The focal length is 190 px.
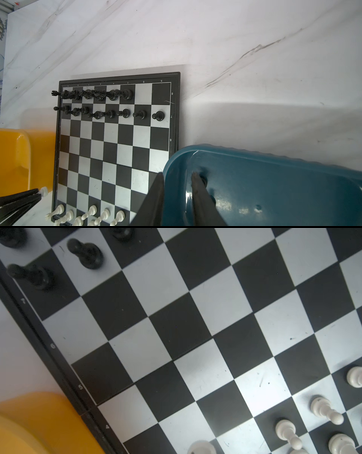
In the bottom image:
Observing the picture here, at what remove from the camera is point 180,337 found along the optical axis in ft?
0.491

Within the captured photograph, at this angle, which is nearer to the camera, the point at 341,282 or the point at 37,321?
the point at 341,282

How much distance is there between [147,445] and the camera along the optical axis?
160 mm

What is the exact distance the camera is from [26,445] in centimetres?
18.7

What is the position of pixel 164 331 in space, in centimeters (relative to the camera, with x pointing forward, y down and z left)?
(15.0, -0.6, 1.1)

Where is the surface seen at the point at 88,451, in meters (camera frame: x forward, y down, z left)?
(0.146, 0.079, 0.069)

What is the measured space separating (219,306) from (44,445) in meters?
0.140

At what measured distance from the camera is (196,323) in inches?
5.81

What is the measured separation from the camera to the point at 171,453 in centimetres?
15.9

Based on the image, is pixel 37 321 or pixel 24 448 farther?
pixel 24 448

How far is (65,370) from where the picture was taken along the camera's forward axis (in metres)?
0.160

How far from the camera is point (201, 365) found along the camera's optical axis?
0.150m

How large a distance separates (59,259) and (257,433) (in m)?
0.196

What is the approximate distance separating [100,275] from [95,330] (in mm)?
38

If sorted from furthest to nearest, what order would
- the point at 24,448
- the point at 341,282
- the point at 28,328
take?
the point at 24,448, the point at 28,328, the point at 341,282

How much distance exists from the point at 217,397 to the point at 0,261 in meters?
0.183

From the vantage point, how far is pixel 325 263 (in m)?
0.136

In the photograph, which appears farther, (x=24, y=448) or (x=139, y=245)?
(x=24, y=448)

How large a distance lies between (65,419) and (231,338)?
138mm

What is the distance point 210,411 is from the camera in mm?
153

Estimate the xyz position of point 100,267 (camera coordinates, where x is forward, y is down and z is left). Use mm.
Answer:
(150, -48, 56)

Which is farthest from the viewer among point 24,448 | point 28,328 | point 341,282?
point 24,448

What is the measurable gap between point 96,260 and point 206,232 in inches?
3.10
